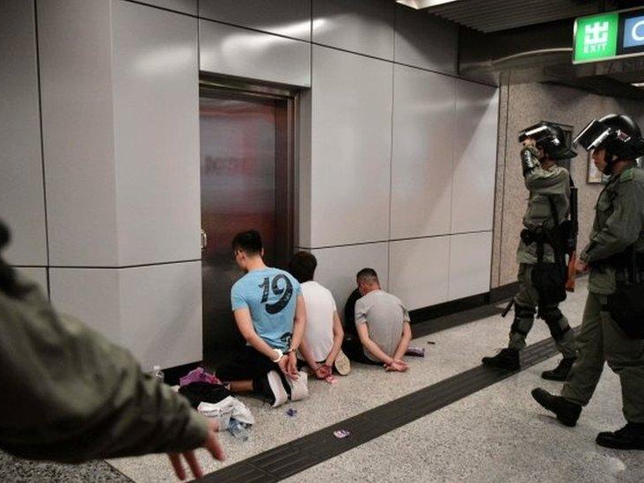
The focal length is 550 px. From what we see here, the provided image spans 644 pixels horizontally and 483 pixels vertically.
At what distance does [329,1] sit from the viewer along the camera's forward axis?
464cm

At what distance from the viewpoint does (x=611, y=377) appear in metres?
4.32

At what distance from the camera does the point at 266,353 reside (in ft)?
12.0

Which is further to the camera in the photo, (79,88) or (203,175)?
(203,175)

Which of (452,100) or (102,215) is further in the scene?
(452,100)

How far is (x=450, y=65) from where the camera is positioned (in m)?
5.83

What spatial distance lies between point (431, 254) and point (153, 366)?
3247 mm

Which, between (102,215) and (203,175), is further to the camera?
(203,175)

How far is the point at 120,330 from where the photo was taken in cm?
359

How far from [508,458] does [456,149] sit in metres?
3.80

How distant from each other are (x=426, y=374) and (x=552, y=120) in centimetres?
474

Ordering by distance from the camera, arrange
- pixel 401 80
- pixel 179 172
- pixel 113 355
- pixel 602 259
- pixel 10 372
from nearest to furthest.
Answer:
pixel 10 372, pixel 113 355, pixel 602 259, pixel 179 172, pixel 401 80

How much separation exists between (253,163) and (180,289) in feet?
4.26

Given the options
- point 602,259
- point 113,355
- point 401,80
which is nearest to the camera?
point 113,355

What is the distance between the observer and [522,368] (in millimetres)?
4535

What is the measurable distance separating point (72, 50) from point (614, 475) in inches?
152

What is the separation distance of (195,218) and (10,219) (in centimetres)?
117

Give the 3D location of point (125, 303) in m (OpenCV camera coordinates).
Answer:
(-1.28, 0.40, 3.59)

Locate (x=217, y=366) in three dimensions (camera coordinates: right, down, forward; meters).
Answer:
(-0.80, 0.96, 4.26)

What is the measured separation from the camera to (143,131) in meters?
3.58

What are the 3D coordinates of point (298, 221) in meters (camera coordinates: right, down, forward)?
(-0.20, -0.17, 4.74)

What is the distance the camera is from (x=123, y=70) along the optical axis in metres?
3.44

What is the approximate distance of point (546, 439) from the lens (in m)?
3.27
